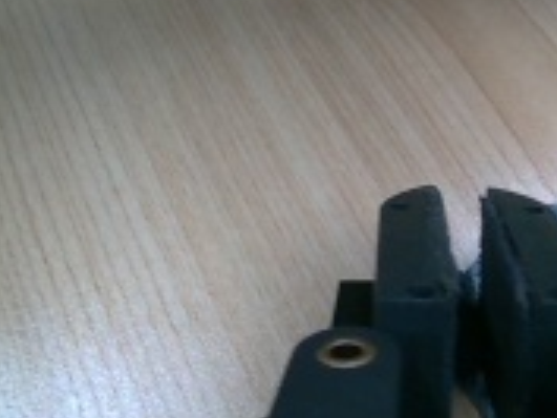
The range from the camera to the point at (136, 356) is 11.1 centimeters.
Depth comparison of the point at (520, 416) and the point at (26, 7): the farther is the point at (26, 7).
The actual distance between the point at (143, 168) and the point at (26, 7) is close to 4.8 centimeters.
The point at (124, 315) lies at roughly 11.5 centimeters from the camera.
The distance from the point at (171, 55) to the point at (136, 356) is 6.1 centimeters.
